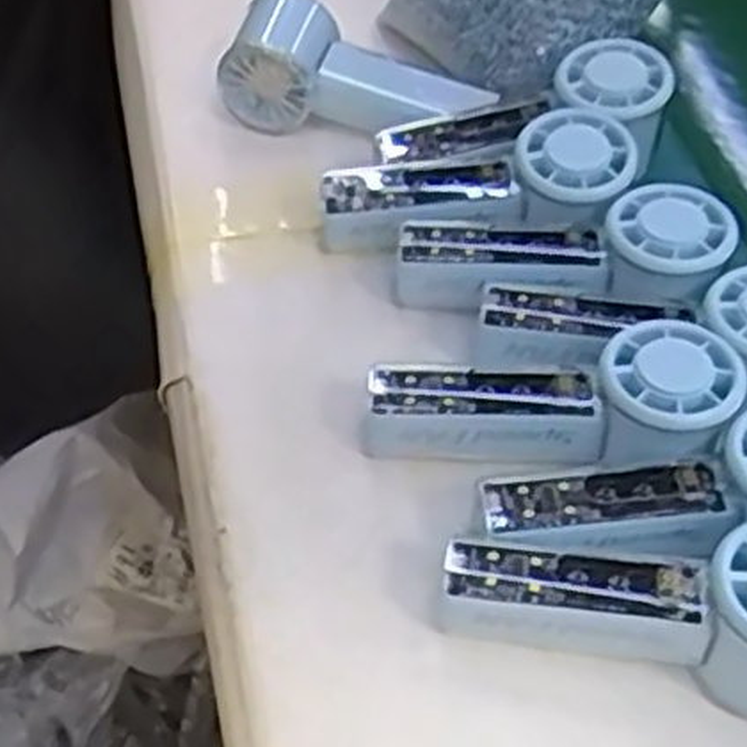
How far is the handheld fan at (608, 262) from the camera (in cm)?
52.3
